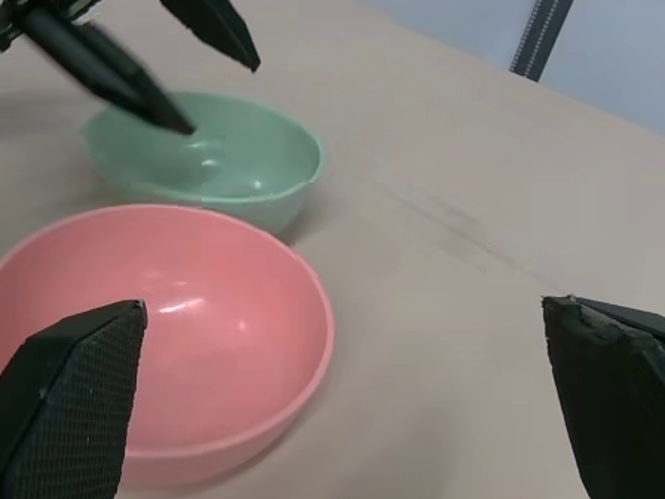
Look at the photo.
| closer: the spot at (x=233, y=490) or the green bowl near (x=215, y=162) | the spot at (x=233, y=490) |
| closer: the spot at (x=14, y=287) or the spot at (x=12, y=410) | the spot at (x=12, y=410) |
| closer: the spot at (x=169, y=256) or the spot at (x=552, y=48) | the spot at (x=169, y=256) |
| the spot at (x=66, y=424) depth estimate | 6.7 cm |
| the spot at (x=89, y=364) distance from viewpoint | 7.5 cm |
